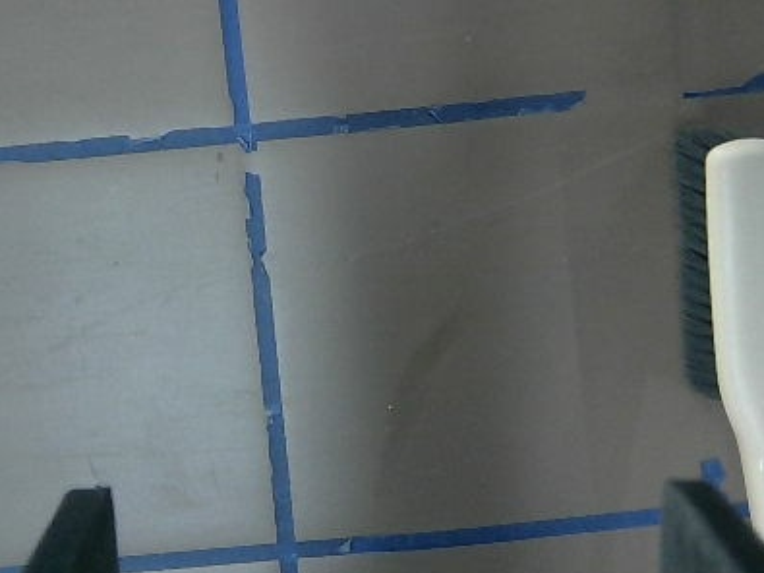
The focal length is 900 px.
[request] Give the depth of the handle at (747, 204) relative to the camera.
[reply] around 0.438 m
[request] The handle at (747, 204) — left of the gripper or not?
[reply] no
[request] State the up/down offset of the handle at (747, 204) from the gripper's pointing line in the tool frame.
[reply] 0.018 m up
